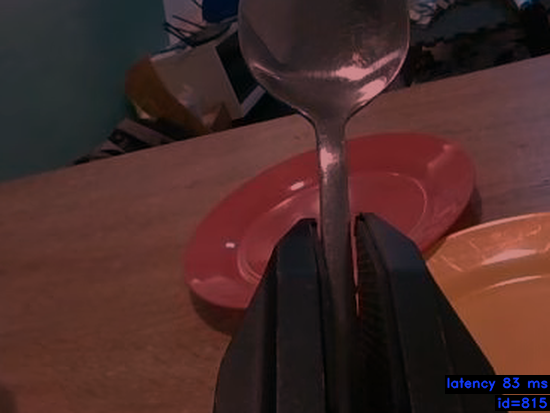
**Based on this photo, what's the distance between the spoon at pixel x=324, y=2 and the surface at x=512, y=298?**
Approximately 20.1 cm.

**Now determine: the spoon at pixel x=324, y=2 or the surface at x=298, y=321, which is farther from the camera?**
The spoon at pixel x=324, y=2 is the farther one.

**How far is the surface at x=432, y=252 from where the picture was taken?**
About 31.9 cm from the camera.

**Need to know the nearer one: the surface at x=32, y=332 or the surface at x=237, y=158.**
The surface at x=32, y=332 sits closer.

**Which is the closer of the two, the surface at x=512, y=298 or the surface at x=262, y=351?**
The nearer one is the surface at x=262, y=351.

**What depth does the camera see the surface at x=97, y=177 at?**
72.4 cm.

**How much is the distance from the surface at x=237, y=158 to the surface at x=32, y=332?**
Somewhere around 24.5 cm.

